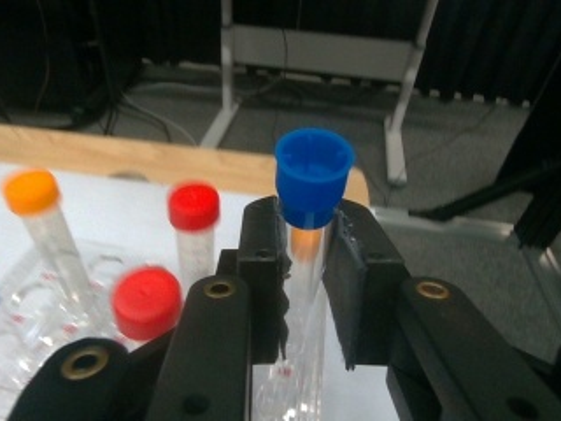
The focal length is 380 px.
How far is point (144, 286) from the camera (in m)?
0.12
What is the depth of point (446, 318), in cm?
6.2
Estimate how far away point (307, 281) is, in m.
0.09
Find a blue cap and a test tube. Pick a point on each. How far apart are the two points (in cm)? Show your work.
Blue cap: at (314, 153), depth ≈ 7.4 cm
Test tube: at (193, 197), depth ≈ 15.1 cm
Difference in the image plane ≈ 3.8 cm
Depth difference = 15.1 − 7.4 = 7.7 cm
Total distance = √(difference in the image plane² + depth difference²) = √(3.8² + 7.7²) = 8.6 cm
